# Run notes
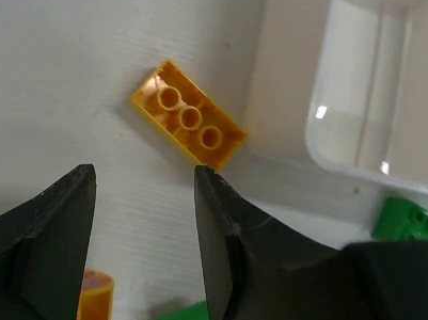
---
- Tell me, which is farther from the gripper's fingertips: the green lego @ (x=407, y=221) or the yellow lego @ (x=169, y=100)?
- The green lego
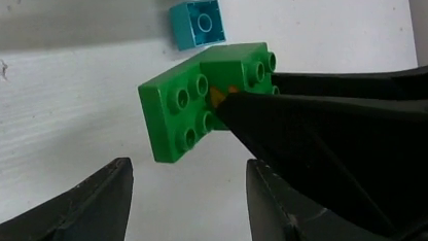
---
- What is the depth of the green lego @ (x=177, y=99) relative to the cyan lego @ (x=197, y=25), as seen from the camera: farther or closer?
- Closer
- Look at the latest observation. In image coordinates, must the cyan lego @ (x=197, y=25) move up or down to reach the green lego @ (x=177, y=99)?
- Down
